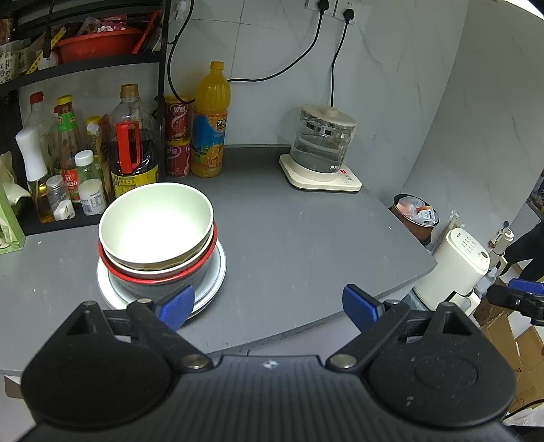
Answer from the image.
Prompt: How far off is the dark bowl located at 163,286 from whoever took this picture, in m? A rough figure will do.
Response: Its depth is about 0.27 m.

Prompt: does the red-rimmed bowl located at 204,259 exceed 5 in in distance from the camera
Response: yes

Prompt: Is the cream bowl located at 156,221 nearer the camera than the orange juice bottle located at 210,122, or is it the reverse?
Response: Going with the cream bowl.

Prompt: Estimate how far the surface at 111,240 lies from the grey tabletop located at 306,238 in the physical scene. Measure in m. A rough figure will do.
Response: Roughly 0.36 m in a straight line.

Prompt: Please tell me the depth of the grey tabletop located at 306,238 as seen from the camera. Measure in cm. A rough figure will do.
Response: About 51 cm.

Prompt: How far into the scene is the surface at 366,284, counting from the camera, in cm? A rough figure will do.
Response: Approximately 44 cm.

